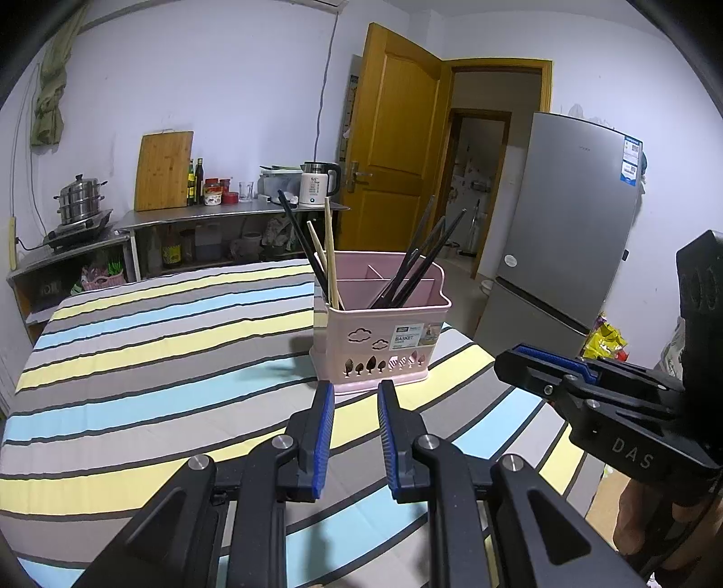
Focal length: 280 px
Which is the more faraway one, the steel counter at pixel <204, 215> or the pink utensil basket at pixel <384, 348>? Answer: the steel counter
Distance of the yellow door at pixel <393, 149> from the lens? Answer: 151.9cm
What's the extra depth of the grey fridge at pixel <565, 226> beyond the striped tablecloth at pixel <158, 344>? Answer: 46.2cm
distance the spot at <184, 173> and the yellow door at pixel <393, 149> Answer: 125.2cm
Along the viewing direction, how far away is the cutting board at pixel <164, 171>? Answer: 106.1cm
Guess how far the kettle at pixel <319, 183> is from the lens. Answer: 126.5cm
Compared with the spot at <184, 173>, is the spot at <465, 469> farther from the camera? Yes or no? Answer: no
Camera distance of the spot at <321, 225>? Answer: 164.8cm
